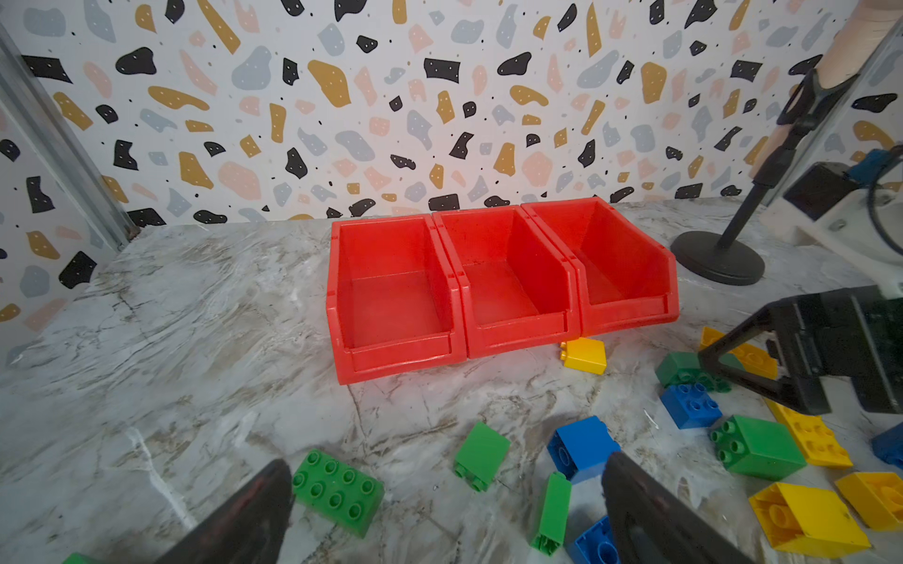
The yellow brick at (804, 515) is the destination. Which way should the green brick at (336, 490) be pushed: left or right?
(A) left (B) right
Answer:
B
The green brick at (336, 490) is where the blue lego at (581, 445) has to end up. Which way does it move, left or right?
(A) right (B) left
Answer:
B
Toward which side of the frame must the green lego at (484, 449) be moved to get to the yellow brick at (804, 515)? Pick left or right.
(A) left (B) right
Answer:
B
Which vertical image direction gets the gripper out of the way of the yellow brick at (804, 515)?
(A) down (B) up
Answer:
B
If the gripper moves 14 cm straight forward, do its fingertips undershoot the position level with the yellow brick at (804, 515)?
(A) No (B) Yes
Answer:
A
